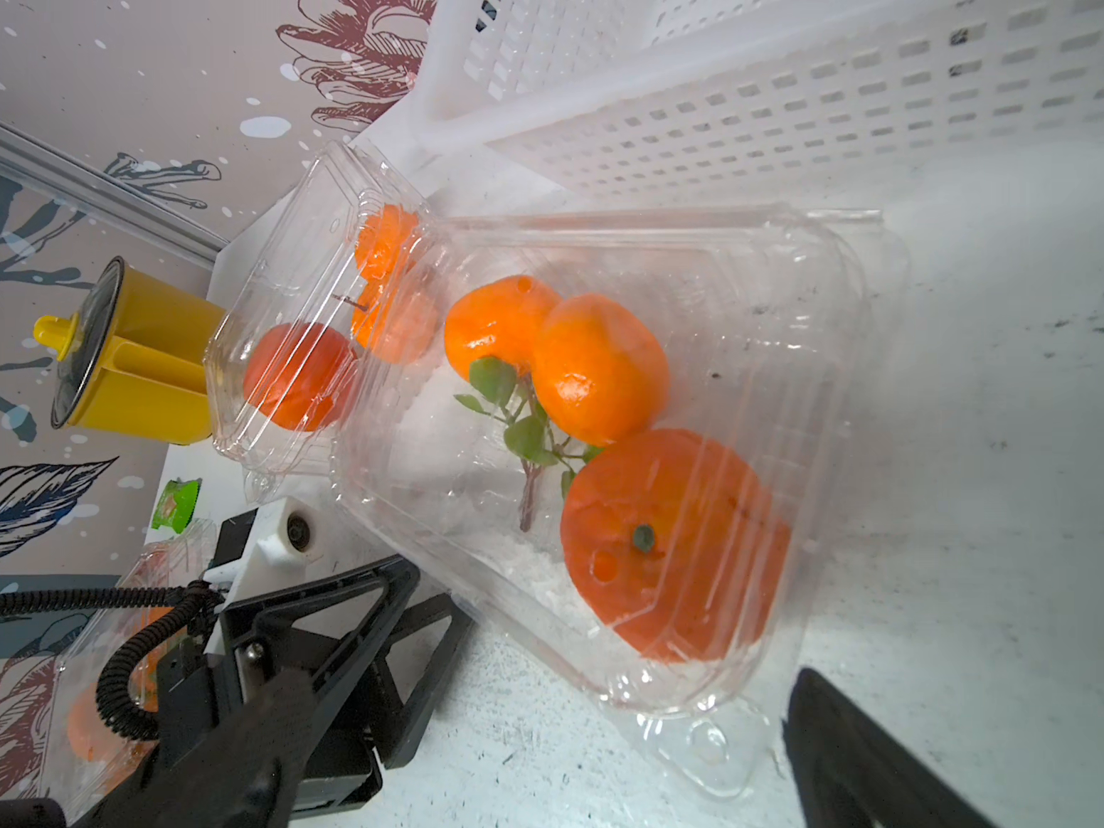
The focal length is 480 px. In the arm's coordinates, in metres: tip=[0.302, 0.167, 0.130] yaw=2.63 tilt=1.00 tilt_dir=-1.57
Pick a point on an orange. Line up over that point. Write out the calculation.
Orange: at (601, 368)
Where the gripper would land: (735, 660)
Offset right in the picture ≈ -0.013 m
Offset up in the picture ≈ 0.090 m
Picture right, in the arm's axes = (cos(yaw), sin(yaw)) = (cos(2.63), sin(2.63)) = (-0.872, 0.490)
Picture up, in the arm's axes = (-sin(yaw), cos(yaw)) = (-0.490, -0.872)
Move = offset right × picture right + offset up × picture up = -0.013 × (-0.872, 0.490) + 0.090 × (-0.490, -0.872) = (-0.033, -0.085) m
Target = tip + move = (0.302, 0.167) + (-0.033, -0.085) = (0.269, 0.082) m
Distance to move = √((-0.033)² + (-0.085)²) = 0.091 m
Lined up to begin with (within 0.02 m)? 0.091 ≥ 0.02, so no
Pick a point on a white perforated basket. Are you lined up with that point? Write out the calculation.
White perforated basket: at (615, 126)
Where the gripper would land: (735, 660)
Offset right in the picture ≈ 0.000 m
Offset up in the picture ≈ 0.184 m
Picture right, in the arm's axes = (cos(yaw), sin(yaw)) = (cos(2.63), sin(2.63)) = (-0.872, 0.490)
Picture up, in the arm's axes = (-sin(yaw), cos(yaw)) = (-0.490, -0.872)
Move = offset right × picture right + offset up × picture up = 0.000 × (-0.872, 0.490) + 0.184 × (-0.490, -0.872) = (-0.090, -0.160) m
Target = tip + move = (0.302, 0.167) + (-0.090, -0.160) = (0.212, 0.007) m
Distance to move = √((-0.090)² + (-0.160)²) = 0.184 m
Lined up (within 0.02 m)? 0.184 ≥ 0.02, so no
